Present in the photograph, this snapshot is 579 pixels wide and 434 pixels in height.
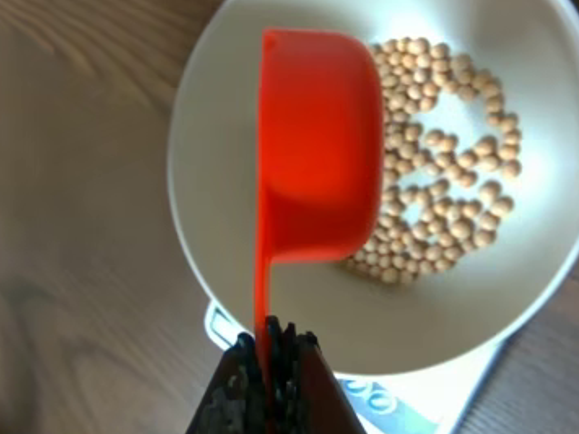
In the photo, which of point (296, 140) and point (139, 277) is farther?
point (139, 277)

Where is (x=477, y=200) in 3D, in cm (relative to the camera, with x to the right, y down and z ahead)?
(7.9, -0.7, 22.9)

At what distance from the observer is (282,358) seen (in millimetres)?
85

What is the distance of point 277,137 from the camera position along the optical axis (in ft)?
0.32

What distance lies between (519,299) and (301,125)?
0.11 m

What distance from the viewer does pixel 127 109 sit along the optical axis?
39.8 cm

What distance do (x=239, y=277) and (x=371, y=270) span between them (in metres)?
0.06

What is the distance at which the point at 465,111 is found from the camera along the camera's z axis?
231mm

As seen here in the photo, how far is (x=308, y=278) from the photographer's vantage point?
0.25m

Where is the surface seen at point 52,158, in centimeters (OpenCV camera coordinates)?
(-20.6, -5.1, 44.5)

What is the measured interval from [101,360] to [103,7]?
11.16 inches

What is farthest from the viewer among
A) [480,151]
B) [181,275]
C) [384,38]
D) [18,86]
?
[18,86]

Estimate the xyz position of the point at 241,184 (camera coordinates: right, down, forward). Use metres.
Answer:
(-0.024, -0.016, 0.259)

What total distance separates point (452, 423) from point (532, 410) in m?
0.04

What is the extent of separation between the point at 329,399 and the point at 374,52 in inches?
8.22

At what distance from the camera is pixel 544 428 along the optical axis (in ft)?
0.83

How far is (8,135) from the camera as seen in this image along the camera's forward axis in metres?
0.48

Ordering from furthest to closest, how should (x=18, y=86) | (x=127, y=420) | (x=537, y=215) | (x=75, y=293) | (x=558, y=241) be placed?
(x=18, y=86) → (x=75, y=293) → (x=127, y=420) → (x=537, y=215) → (x=558, y=241)

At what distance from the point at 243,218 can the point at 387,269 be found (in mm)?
72

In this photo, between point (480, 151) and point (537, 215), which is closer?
point (537, 215)

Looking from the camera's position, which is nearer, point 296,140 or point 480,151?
point 296,140

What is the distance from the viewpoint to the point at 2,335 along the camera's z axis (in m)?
0.48

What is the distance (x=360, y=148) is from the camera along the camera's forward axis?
10.1 cm
